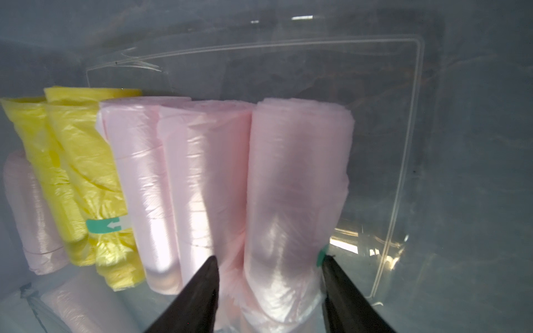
Suppose a hand presses on the camera-view left side of the green arrow sticker at (x=112, y=224) and shoves it sideways; will the green arrow sticker at (x=112, y=224) go toward the gripper or away from the gripper?
Toward the gripper.

With a dark bar growing down from the image's top, would the green arrow sticker at (x=112, y=224) stay uncovered longer than the yellow roll at (x=87, y=163)?
Yes.

To grab the yellow roll at (x=87, y=163), should the gripper head left or right in the camera's view?
Left.

If you faced the camera, which of your ears, left or right, would be nearer to the green arrow sticker at (x=112, y=224)?
Right.

Sweeping your gaze up the frame from its lower edge, which would you notice first, the pink roll at (x=47, y=258) or the yellow roll at (x=87, y=163)?
The pink roll.

